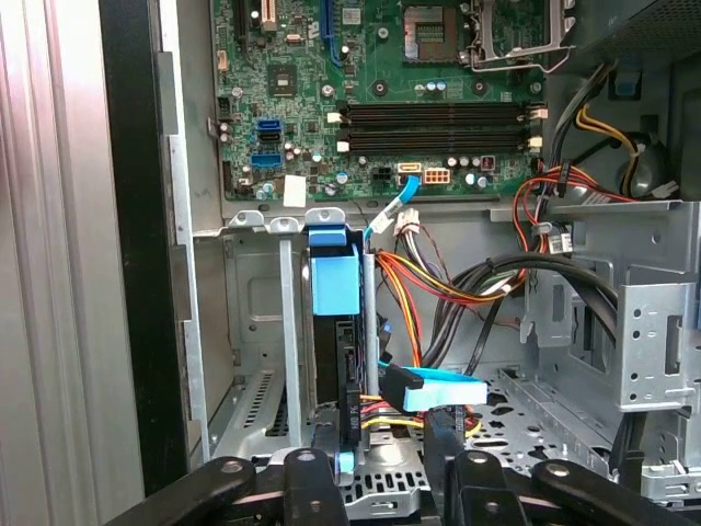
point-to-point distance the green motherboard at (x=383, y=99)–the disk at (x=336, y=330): 0.199 meters
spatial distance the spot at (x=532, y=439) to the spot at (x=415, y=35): 0.288 meters
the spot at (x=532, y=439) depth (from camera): 0.259 meters
